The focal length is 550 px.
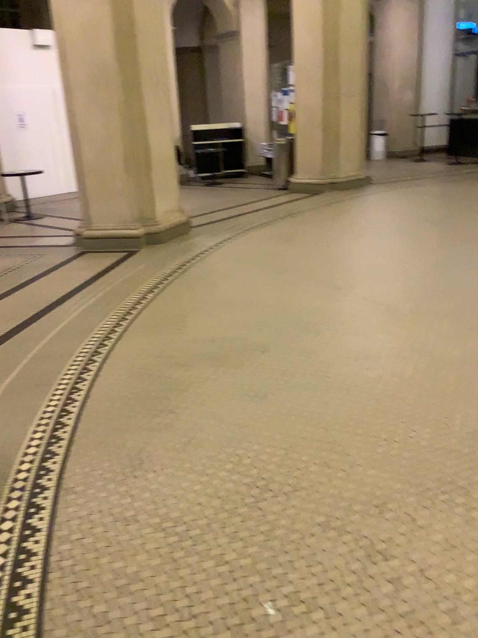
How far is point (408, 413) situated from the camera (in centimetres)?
262

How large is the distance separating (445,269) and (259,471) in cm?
322

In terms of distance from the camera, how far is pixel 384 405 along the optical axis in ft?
8.87

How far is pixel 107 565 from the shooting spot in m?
1.84

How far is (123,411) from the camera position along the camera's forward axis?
110 inches

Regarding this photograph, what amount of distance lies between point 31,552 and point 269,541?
813 millimetres

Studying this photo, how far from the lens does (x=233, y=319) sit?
394 cm

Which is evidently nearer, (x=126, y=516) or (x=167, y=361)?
(x=126, y=516)

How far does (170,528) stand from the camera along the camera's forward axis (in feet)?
6.49

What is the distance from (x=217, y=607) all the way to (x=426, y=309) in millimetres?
2829

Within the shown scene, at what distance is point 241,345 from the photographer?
349 cm

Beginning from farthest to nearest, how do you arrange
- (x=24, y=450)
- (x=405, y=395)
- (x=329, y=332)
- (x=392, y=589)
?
(x=329, y=332) → (x=405, y=395) → (x=24, y=450) → (x=392, y=589)

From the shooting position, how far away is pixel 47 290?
15.8ft

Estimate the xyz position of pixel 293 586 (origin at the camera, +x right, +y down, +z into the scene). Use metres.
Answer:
(0.17, 0.82, 1.72)

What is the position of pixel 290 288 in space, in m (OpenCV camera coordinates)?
(0.42, -0.25, 4.53)

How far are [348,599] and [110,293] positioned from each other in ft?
11.4

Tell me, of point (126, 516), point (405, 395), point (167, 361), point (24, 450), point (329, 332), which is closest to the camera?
point (126, 516)

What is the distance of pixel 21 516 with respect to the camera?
2.09 meters

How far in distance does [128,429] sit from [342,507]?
3.58ft

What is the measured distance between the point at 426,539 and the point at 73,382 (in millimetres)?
2043

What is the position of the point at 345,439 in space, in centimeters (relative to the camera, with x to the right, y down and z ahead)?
(47, 53, 245)

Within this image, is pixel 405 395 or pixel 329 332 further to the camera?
pixel 329 332

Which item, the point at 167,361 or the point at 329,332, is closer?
the point at 167,361
